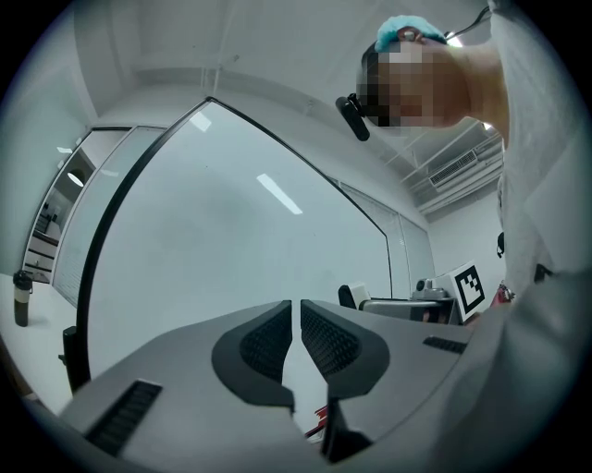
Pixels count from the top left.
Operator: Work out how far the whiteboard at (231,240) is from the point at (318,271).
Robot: About 232 millimeters.
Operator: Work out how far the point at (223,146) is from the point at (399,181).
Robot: About 2931 millimeters.
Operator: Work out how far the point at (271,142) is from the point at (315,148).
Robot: About 1327 millimeters.
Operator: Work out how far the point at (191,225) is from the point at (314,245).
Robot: About 284 millimeters.
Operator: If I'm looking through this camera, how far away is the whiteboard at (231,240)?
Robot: It's roughly 234 millimeters from the lens.
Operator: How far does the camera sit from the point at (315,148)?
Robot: The point at (315,148) sits about 1435 millimeters away.
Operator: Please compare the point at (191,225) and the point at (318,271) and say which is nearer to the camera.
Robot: Pretty sure it's the point at (191,225).
